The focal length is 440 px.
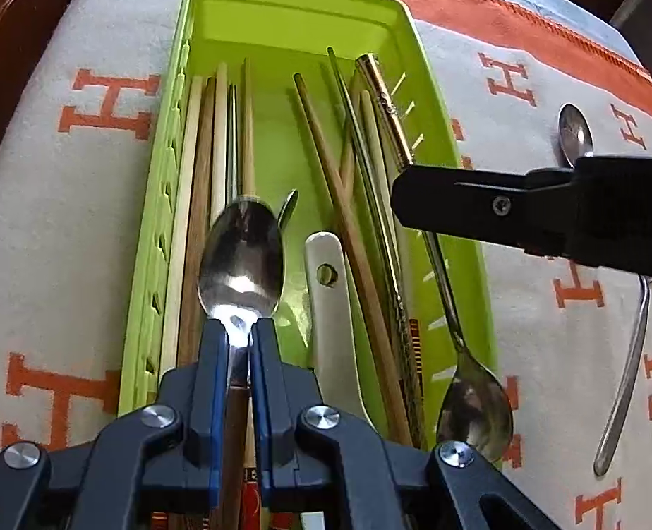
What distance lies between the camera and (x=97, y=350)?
0.470 feet

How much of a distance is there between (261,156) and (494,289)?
0.132 m

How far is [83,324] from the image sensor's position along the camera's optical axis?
145 mm

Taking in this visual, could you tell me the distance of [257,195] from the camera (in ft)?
0.609

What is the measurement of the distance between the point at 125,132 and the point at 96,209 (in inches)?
1.70

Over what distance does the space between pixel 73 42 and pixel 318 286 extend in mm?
197

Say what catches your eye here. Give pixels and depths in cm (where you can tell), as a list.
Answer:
- green utensil tray (303, 7): 20.5 cm
- gold-handled spoon (387, 106)
- white ceramic spoon (331, 310): 14.3 cm

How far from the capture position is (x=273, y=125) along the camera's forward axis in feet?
0.664

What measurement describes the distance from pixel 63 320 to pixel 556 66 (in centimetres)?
41.8

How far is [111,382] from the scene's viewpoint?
141 millimetres

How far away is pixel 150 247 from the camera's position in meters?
0.121

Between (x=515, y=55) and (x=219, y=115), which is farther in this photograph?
(x=515, y=55)

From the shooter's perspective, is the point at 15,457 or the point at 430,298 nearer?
the point at 15,457

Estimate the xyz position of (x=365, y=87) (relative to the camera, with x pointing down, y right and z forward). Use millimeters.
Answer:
(-96, 25, 226)

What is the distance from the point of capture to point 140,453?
68 millimetres

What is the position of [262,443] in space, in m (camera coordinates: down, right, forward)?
(0.035, -0.011, 0.079)

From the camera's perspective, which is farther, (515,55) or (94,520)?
(515,55)

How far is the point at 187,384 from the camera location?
9.4 cm
